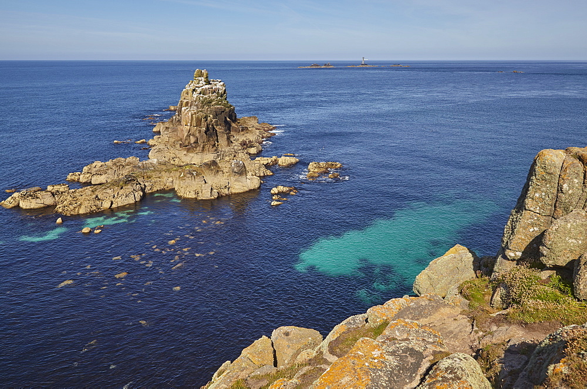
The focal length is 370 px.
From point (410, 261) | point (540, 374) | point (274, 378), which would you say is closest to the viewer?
point (540, 374)

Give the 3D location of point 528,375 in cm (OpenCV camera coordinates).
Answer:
(942, 728, 1500)

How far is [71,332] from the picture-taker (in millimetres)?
45719

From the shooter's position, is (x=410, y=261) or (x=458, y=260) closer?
(x=458, y=260)

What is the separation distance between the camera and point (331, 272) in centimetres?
5819

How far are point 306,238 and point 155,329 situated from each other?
99.9 feet

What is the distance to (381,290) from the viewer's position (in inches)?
2080

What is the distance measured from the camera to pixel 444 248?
2434 inches

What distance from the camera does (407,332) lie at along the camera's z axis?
69.3 feet

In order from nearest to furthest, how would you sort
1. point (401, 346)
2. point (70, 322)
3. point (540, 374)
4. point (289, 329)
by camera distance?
point (540, 374)
point (401, 346)
point (289, 329)
point (70, 322)

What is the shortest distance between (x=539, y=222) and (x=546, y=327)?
9.99 metres

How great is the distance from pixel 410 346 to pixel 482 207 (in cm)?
6569

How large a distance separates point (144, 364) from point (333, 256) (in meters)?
32.2

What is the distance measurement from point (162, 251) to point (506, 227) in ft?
172

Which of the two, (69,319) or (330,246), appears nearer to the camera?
(69,319)

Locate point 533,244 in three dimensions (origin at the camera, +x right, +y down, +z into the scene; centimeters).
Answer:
(1798, 376, 2798)

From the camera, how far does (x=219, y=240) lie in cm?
6794

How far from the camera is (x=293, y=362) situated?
26969 millimetres

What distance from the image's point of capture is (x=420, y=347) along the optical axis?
19125 millimetres

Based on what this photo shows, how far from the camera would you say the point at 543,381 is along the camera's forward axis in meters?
13.6

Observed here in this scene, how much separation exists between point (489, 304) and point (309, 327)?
2449 cm

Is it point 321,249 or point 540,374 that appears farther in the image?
point 321,249

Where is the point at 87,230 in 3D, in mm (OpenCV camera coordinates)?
(-38698, 6771, 70000)
